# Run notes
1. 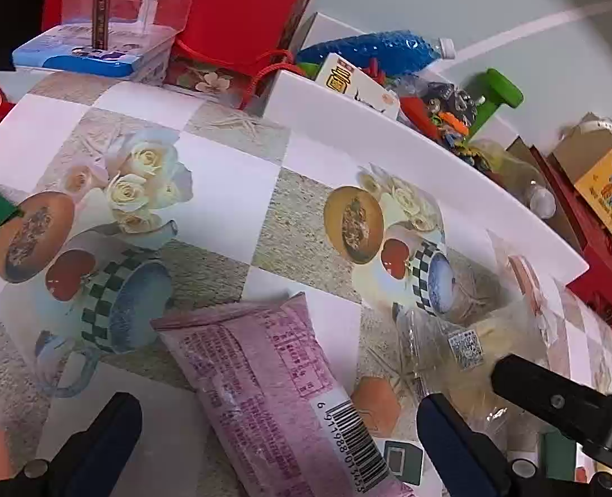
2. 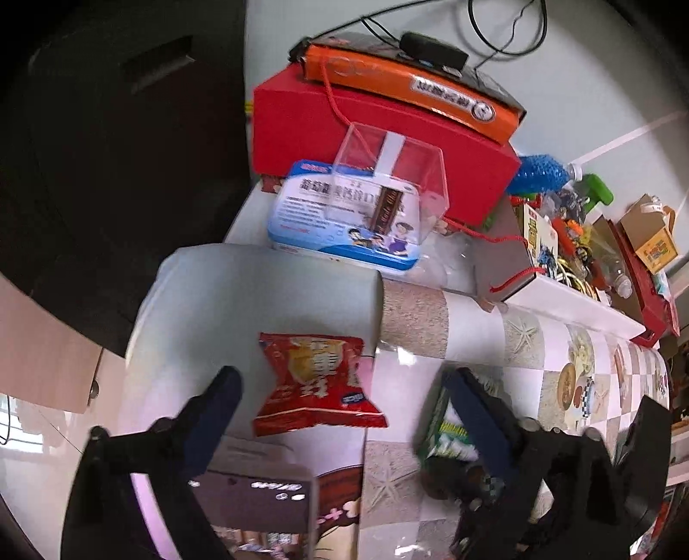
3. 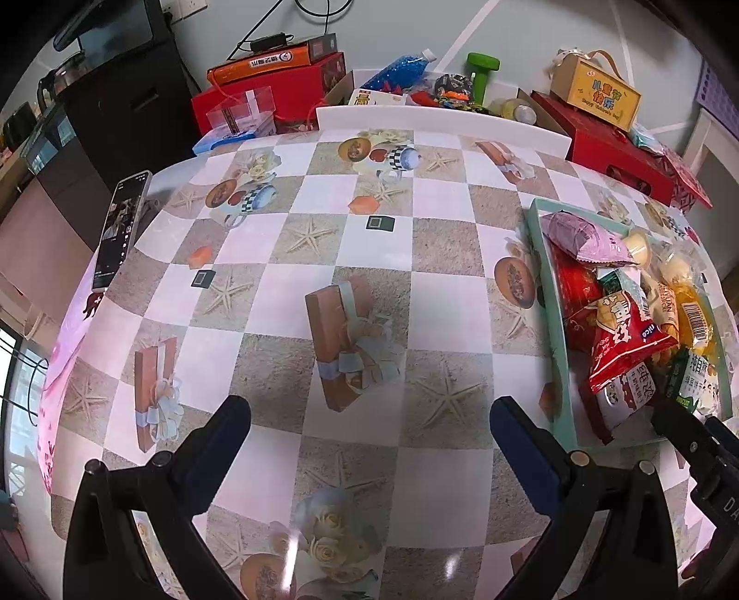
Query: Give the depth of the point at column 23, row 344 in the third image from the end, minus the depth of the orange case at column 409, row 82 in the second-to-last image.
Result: -91 millimeters.
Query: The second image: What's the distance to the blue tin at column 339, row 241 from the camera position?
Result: About 227 millimeters.
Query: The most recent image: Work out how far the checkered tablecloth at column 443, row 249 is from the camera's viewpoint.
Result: About 233 millimeters.
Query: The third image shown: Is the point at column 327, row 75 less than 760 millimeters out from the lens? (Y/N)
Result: Y.
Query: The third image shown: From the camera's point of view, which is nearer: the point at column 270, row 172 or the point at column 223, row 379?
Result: The point at column 223, row 379.
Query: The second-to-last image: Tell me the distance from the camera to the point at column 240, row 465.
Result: About 91 millimeters.
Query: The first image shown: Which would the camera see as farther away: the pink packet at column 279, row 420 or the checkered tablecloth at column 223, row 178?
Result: The checkered tablecloth.
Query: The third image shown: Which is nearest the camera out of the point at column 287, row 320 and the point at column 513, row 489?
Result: The point at column 513, row 489.
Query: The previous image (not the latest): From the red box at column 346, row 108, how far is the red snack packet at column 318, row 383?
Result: About 249 millimeters.
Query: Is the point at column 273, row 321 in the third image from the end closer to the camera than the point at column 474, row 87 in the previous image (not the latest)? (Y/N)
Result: Y.
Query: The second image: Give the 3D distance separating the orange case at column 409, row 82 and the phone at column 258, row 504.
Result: About 336 millimeters.
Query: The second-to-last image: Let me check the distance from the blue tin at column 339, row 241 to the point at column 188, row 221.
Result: About 157 millimeters.
